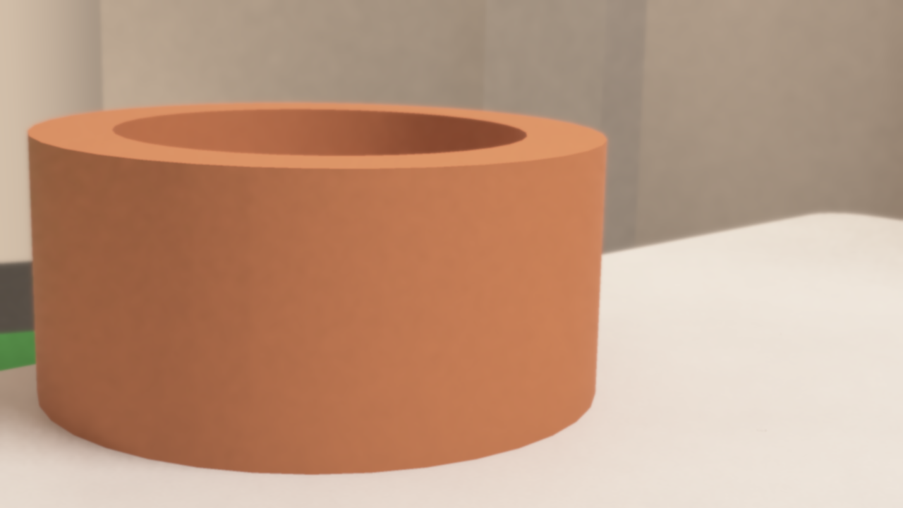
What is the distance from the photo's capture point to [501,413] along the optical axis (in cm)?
22.6

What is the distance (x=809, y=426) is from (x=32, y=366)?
0.483ft

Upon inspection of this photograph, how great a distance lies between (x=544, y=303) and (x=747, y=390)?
0.190 feet

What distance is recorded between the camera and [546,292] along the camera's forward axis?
9.03 inches

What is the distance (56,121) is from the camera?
0.855 ft

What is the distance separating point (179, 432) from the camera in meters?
0.218

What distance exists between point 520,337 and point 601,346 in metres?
0.073

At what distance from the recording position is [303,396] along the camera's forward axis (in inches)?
8.40

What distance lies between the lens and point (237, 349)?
8.37 inches

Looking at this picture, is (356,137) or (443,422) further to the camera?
(356,137)

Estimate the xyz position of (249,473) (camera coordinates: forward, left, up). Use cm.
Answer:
(21.6, 3.1, -3.4)

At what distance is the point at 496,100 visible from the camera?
10.959 ft

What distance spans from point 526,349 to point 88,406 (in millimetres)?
72

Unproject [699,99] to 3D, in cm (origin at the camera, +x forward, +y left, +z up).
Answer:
(374.0, -66.8, 41.5)

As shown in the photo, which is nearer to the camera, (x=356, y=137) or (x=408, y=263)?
(x=408, y=263)

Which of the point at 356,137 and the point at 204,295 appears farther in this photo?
the point at 356,137

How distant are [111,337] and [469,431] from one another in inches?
2.32

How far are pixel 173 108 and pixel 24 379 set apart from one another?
0.212 feet

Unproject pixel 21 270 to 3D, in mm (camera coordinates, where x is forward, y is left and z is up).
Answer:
(4435, 1373, -53)

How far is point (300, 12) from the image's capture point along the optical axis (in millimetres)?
4682

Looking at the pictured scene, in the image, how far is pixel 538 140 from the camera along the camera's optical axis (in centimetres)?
24.9
